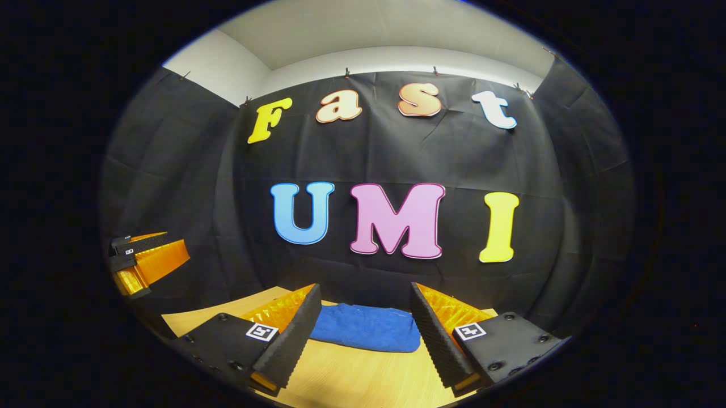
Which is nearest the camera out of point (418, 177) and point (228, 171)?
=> Point (418, 177)
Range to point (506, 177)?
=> ~0.573 m
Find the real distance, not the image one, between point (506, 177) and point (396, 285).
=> ~0.679 m
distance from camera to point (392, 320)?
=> ~0.584 m
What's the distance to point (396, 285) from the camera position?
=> ~0.659 m
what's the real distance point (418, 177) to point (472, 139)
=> ~0.328 m
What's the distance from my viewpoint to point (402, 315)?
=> ~0.612 m
